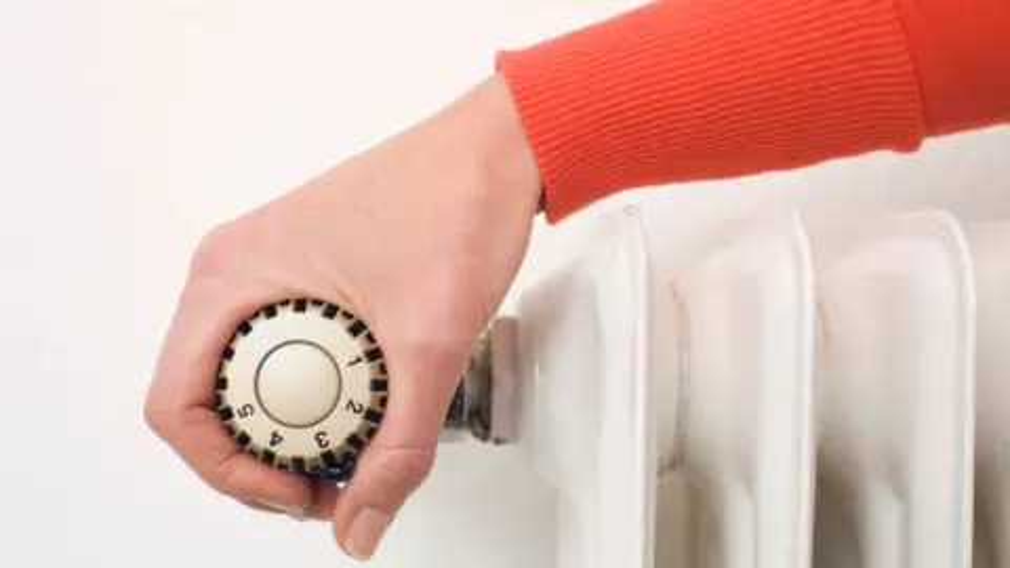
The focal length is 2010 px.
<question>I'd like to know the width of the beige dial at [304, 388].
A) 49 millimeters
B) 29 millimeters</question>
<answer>A</answer>
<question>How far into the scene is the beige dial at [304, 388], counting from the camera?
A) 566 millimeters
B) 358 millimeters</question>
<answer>A</answer>
